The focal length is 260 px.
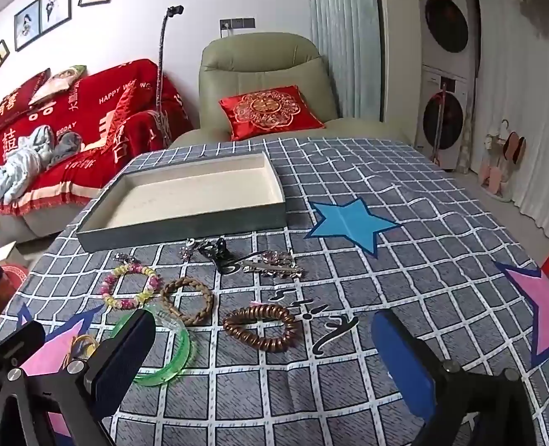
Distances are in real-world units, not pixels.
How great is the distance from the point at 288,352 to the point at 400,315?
0.107 meters

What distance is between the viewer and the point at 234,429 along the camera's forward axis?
129mm

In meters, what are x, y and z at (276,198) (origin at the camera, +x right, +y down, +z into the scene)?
(0.003, -0.035, 0.370)

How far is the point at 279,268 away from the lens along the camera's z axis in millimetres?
257

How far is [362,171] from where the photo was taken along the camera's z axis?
1.453ft

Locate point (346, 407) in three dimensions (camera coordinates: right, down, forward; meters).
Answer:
(0.052, 0.126, 0.138)

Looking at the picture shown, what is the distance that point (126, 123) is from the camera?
0.905 m

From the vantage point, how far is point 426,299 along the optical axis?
212mm

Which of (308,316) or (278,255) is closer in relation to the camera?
(308,316)

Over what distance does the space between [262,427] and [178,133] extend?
1567 millimetres

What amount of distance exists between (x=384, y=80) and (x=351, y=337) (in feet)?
4.604

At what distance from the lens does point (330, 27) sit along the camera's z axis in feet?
4.108

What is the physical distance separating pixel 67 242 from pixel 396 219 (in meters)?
0.507

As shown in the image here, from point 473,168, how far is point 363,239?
2462 mm

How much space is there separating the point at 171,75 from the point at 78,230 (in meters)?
1.719

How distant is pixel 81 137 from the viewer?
4.253 ft

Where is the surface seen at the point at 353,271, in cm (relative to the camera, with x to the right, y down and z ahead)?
(8.2, 4.9, 25.3)

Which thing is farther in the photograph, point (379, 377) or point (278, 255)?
point (278, 255)

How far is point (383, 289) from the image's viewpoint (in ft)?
0.750

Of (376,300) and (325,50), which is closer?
(376,300)

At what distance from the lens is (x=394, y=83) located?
1148 millimetres

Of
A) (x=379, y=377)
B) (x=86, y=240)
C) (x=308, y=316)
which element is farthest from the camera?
(x=86, y=240)

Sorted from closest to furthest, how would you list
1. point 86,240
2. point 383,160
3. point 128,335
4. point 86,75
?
point 128,335 → point 86,240 → point 383,160 → point 86,75
